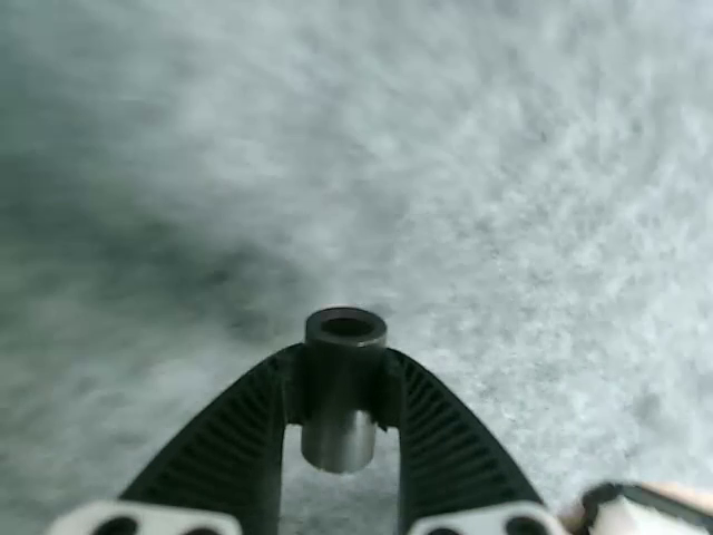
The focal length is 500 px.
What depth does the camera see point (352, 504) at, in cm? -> 18.4 centimeters, roughly.
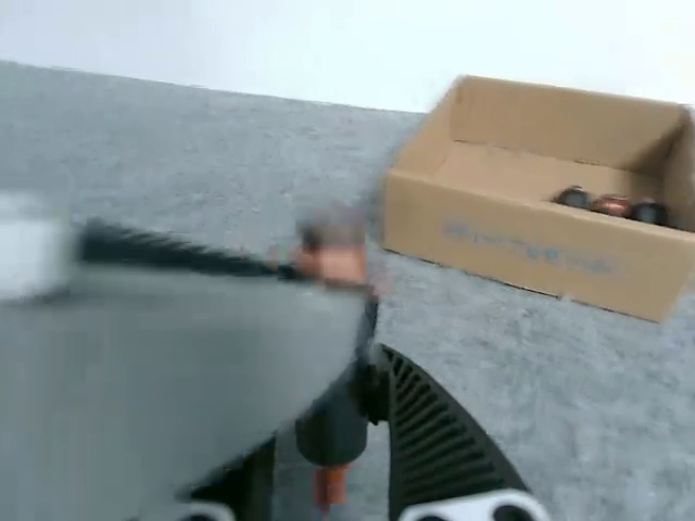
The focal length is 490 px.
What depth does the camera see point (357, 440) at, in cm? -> 11.9 centimeters, roughly.
